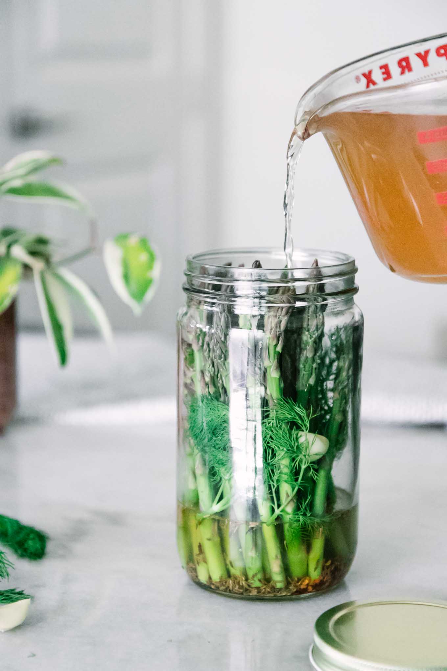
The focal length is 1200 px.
How wide is the tall glass jar, so I know how far to open the claw? 88 mm.
Figure out the length of the asparagus spear at 333,439. 125 mm.
What distance separates the pouring liquid stream at 290,193 from the camera? 613 mm.
Can you tell how far the green asparagus stalk at 283,458 is from the camera? 584 mm.
How long is the green asparagus stalk at 283,458 in reality? 139 mm.
Guess the length of the tall glass jar. 172 mm.
Need to know how long the pouring liquid stream at 290,193 is before moving on. 71 mm.
What does the glass mason jar rim measure lengthwise? 85 mm.
